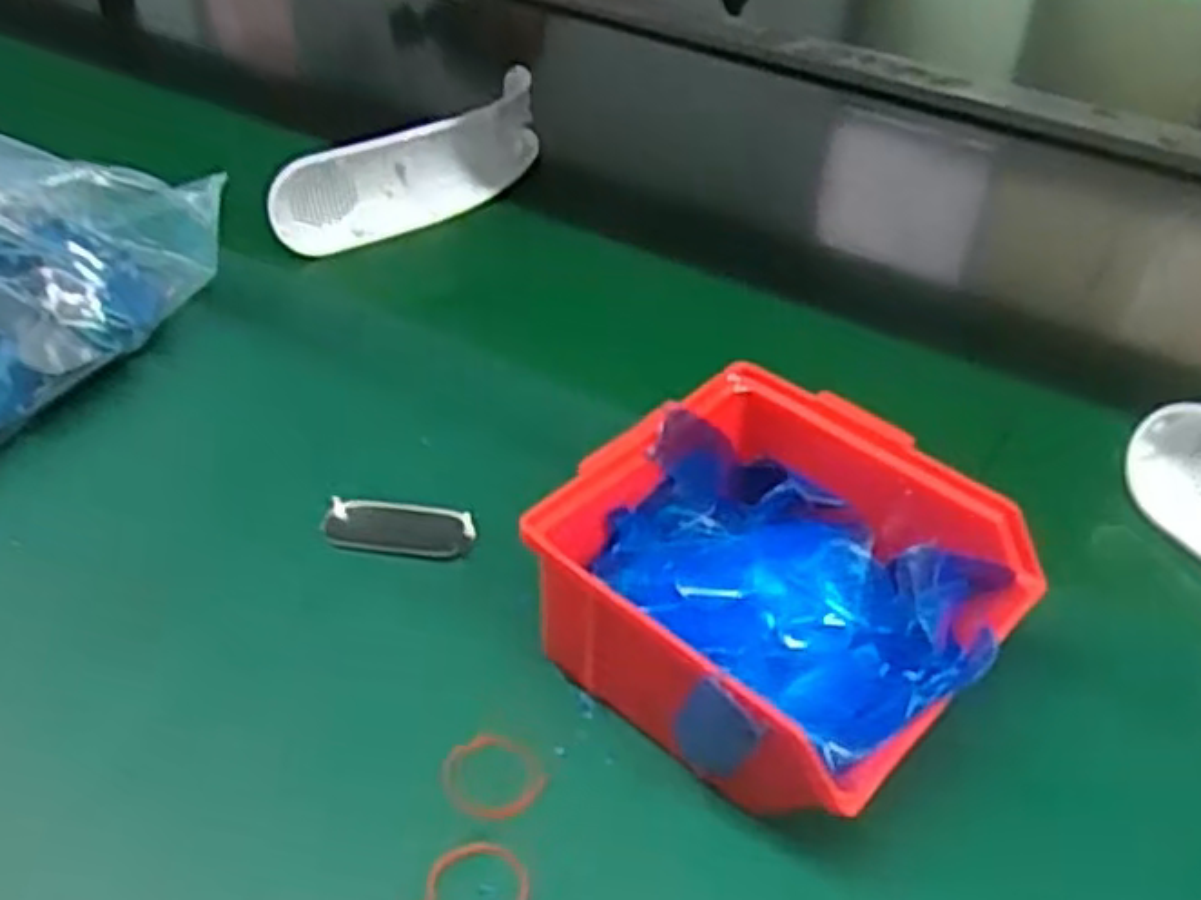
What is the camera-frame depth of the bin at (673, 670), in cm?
39.4
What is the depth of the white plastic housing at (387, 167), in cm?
64.3
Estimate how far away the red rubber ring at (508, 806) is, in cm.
37.3
